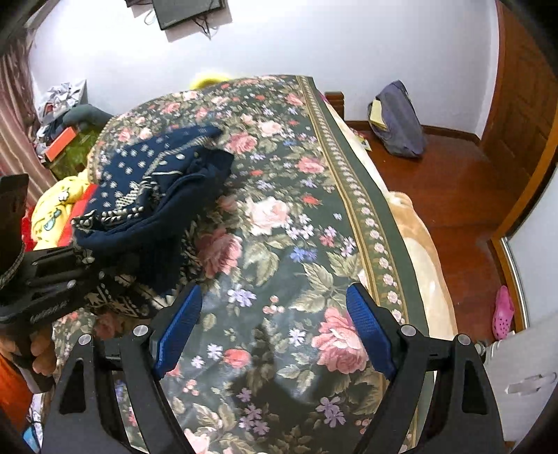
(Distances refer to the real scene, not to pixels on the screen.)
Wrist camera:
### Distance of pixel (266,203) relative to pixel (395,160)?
1192 mm.

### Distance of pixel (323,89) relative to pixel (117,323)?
1474 mm.

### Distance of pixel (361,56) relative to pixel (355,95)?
290 mm.

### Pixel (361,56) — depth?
905 mm.

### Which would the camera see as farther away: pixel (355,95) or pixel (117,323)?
Pixel (355,95).

